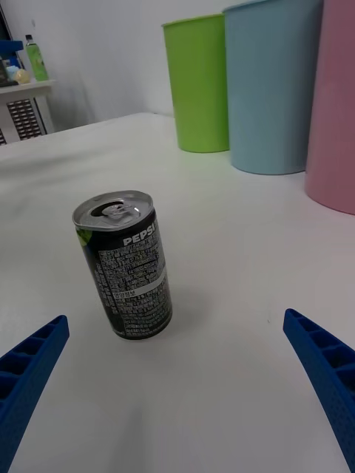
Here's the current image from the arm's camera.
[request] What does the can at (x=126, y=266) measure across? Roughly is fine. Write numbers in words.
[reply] two inches
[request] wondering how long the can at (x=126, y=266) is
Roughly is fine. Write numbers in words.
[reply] four inches
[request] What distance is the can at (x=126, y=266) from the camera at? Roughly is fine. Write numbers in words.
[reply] seven inches
